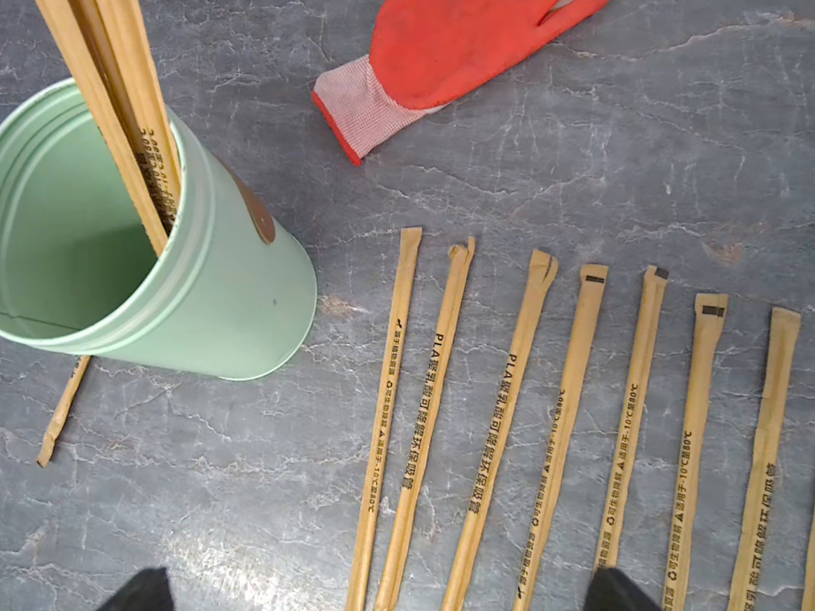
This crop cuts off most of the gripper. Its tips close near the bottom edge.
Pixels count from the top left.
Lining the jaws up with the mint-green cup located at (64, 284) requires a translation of 145 mm left and 3 mm up.
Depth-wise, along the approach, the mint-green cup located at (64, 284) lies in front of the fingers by 146 mm.
